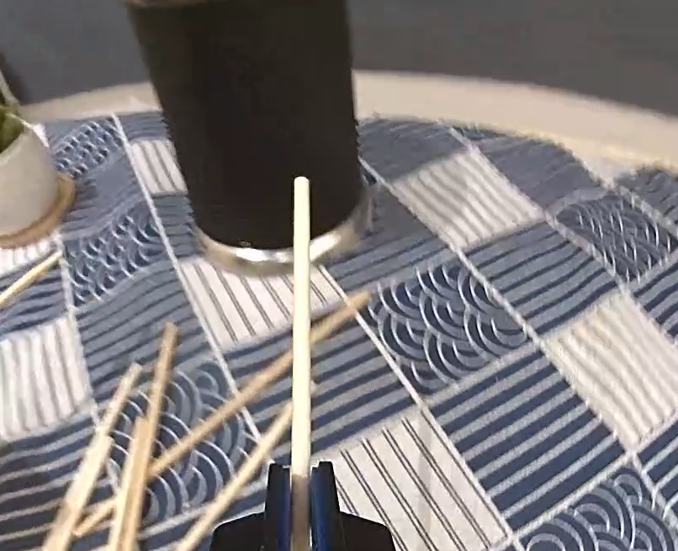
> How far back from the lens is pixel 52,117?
Approx. 21.6 inches
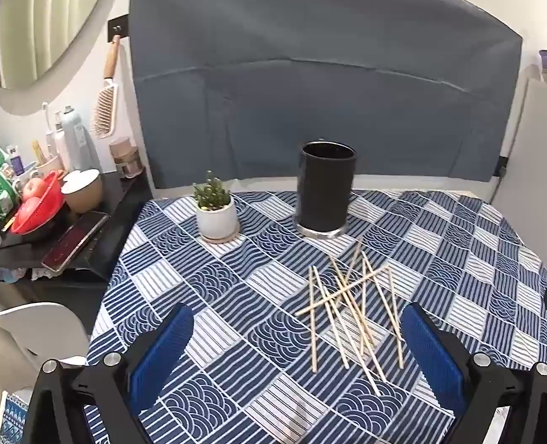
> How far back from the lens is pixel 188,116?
Approx. 22.3 inches
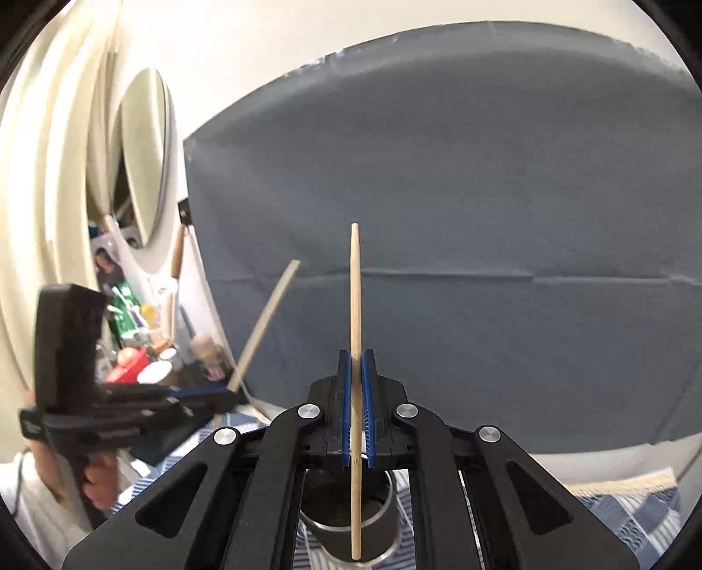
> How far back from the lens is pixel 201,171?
Approx. 16.9 inches
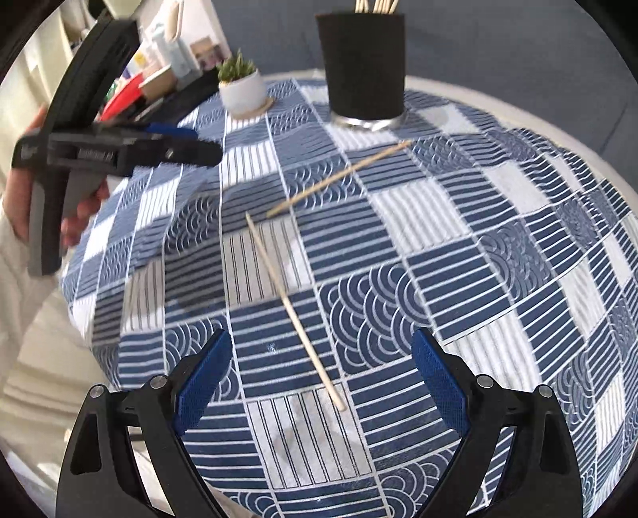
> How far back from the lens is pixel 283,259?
Approx. 8.2 inches
